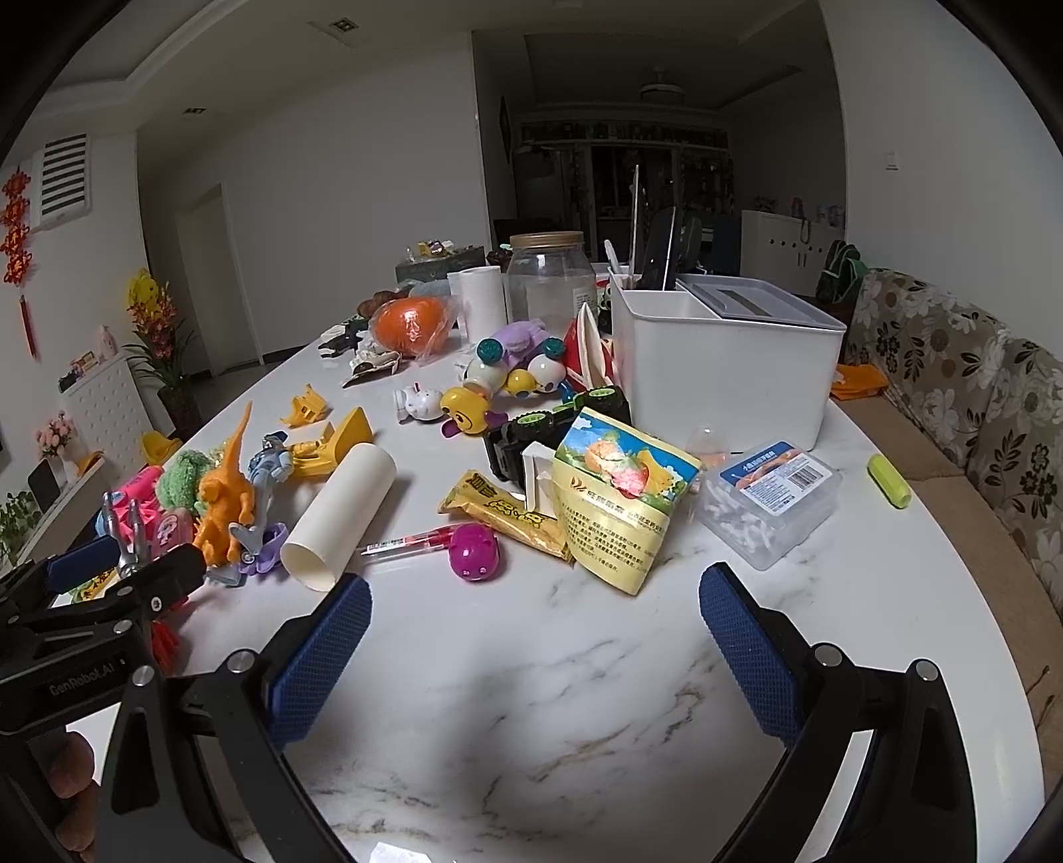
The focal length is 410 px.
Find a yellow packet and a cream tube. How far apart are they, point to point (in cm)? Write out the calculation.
Yellow packet: at (618, 480), depth ≈ 19.4 cm
Cream tube: at (319, 549), depth ≈ 18.6 cm
Difference across the image ≈ 15.7 cm
Depth difference = 19.4 - 18.6 = 0.8 cm
Straight-line distance = √(difference across the image² + depth difference²) = √(15.7² + 0.8²) = 15.7 cm
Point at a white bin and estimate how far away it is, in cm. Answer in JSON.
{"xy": [739, 358], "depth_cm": 23.3}
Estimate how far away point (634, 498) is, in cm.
18.9
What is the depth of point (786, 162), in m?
2.797
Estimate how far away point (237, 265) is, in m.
2.513
